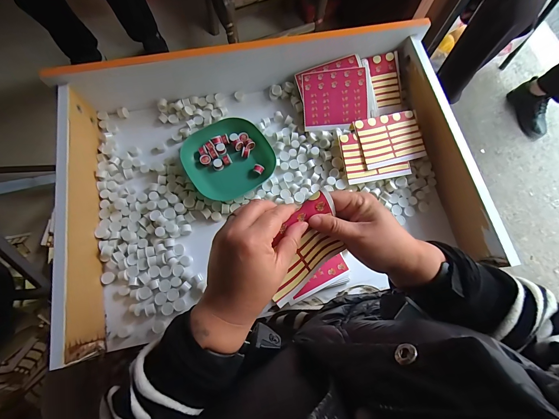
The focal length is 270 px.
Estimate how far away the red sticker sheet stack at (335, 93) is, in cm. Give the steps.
Opposite edges: (301, 100), (372, 86)
Physical span ≈ 12.6 cm
Span in the image = √((372 − 301)² + (100 − 86)²) = 72 px
Distance = focal length × physical span / span in the image = 270 × 12.6 / 72 = 47.2 cm
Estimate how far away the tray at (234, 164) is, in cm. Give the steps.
Opposite edges: (191, 181), (264, 136)
Physical span ≈ 14.3 cm
Span in the image = √((264 − 191)² + (181 − 136)²) = 86 px
Distance = focal length × physical span / span in the image = 270 × 14.3 / 86 = 44.9 cm
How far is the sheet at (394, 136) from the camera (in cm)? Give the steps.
Opposite edges: (360, 146), (420, 131)
Physical span ≈ 10.3 cm
Span in the image = √((420 − 360)² + (146 − 131)²) = 62 px
Distance = focal length × physical span / span in the image = 270 × 10.3 / 62 = 44.9 cm
